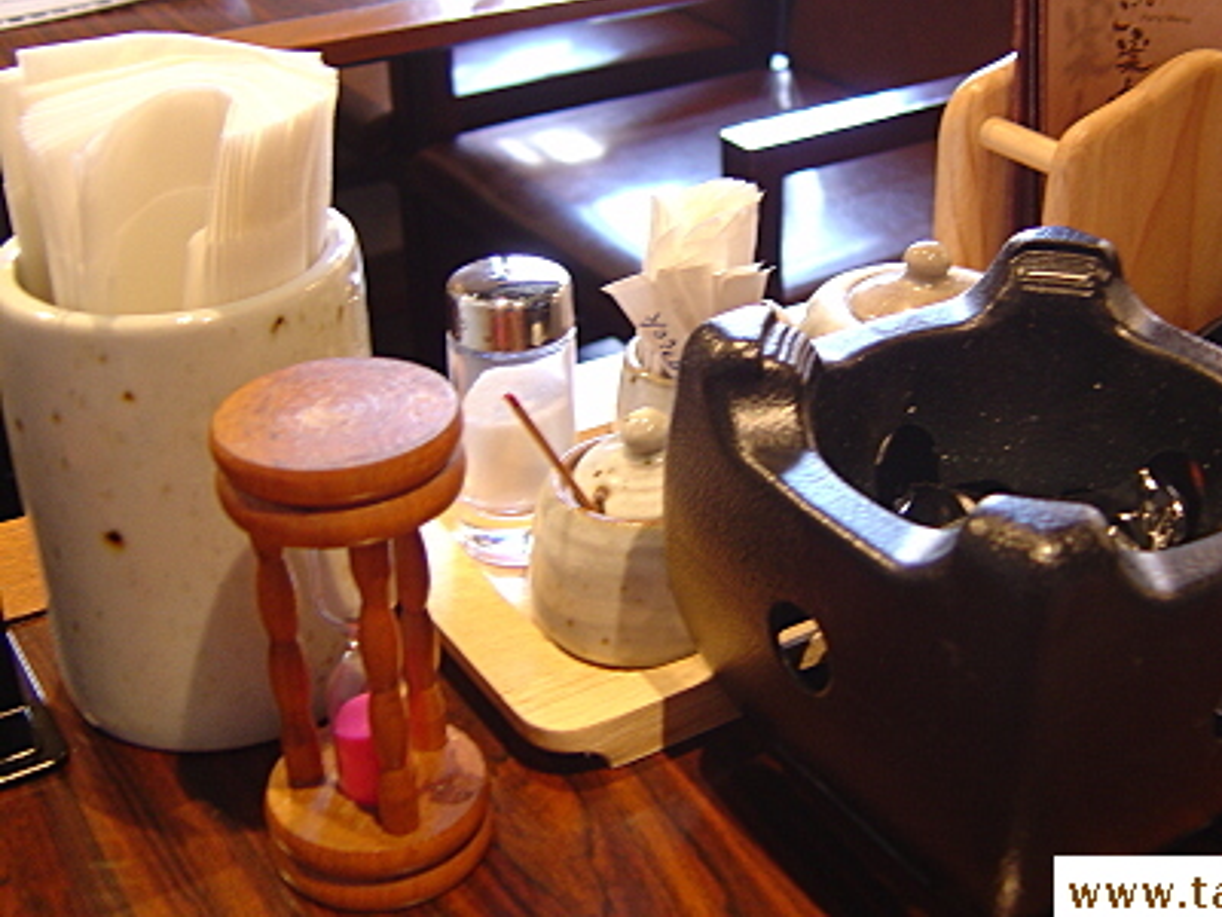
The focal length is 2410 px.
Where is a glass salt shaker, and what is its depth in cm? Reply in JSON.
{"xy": [523, 368], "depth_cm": 79.8}
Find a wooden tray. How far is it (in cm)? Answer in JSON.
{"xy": [554, 673], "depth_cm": 70.8}
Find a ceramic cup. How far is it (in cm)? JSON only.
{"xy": [603, 582], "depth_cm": 70.3}
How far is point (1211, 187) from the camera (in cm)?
83.6
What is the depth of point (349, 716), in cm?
65.6
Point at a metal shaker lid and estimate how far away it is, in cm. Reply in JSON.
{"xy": [508, 304], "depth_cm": 79.0}
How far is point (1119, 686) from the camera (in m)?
0.58
